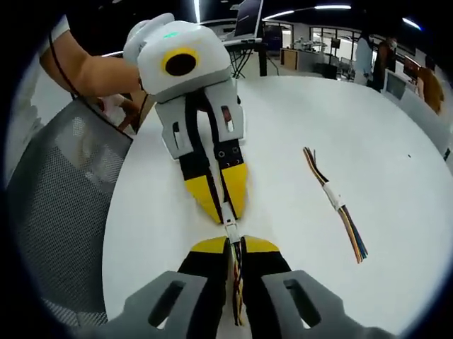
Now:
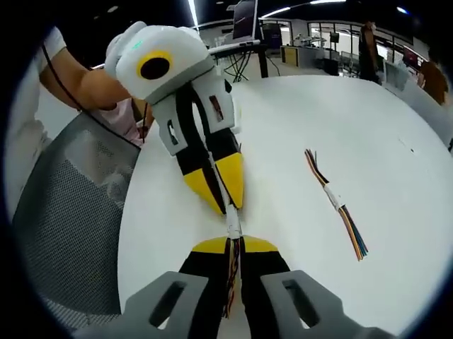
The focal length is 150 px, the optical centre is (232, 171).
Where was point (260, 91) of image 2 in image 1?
[259, 90]
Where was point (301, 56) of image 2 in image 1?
[301, 59]
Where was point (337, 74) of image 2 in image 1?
[335, 79]
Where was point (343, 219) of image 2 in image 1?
[343, 220]
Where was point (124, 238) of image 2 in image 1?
[111, 232]
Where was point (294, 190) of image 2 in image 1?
[292, 188]
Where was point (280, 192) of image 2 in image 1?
[278, 189]
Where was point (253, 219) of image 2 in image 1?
[248, 217]
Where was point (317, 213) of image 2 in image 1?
[316, 213]
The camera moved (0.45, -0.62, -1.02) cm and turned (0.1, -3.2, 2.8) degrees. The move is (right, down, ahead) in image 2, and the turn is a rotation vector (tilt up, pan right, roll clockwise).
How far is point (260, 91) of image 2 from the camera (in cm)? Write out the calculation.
Match in image 1: (259, 90)
Lens distortion: too large to triangulate
Estimated depth ≈ 37.8 cm
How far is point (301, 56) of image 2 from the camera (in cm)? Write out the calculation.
Match in image 1: (301, 59)
Lens distortion: too large to triangulate
Estimated depth ≈ 304.4 cm
